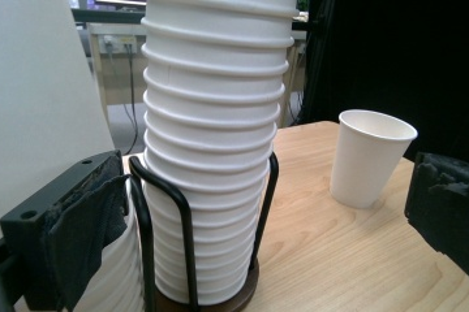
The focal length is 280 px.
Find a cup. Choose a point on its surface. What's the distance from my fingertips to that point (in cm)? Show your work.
Where the fingertips would meet: pixel (262, 172), depth ~ 11.2 cm
Cup: pixel (379, 128), depth ~ 37.5 cm
Ahead = object depth - fingertip depth = 37.5 - 11.2 = 26.3 cm
Right of the fingertips ~ 18.2 cm
Down from the fingertips ~ -4.3 cm
Distance = sqrt(ahead**2 + right**2 + down**2) = sqrt(26.3**2 + 18.2**2 + (-4.3)**2) = 32.3 cm
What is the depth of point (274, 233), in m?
0.319
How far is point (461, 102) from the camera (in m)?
0.997
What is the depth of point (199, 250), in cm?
19.2
